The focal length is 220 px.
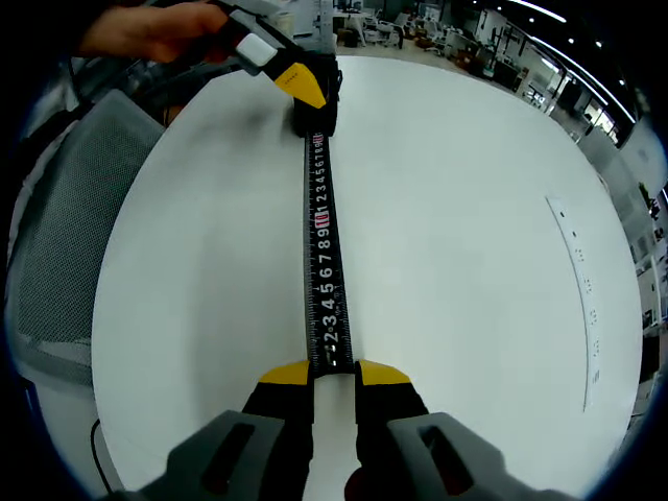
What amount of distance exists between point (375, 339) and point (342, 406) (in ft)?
0.160

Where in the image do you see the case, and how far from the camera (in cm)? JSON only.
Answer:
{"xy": [316, 120], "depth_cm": 18.7}

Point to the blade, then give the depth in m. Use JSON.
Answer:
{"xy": [321, 266], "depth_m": 0.139}

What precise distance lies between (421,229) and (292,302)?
11.2cm

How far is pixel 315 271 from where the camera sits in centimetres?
13.8

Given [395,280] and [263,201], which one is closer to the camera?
[395,280]

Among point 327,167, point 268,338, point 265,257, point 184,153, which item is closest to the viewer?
point 268,338

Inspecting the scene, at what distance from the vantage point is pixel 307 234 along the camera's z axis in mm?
156

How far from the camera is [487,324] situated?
5.33 inches

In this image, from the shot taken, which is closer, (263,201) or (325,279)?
(325,279)

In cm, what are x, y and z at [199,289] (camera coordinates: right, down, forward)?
(-10.6, 2.4, 14.4)

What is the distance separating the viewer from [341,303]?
0.418 ft

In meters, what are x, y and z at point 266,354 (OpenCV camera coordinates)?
(-0.046, 0.062, 0.128)

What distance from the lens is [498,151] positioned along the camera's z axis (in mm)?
221

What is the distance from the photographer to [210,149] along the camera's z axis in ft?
0.684

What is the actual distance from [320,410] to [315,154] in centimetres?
20.3

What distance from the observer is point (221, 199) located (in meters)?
0.176

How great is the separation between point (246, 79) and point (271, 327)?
1.510ft

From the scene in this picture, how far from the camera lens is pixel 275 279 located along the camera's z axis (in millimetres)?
148
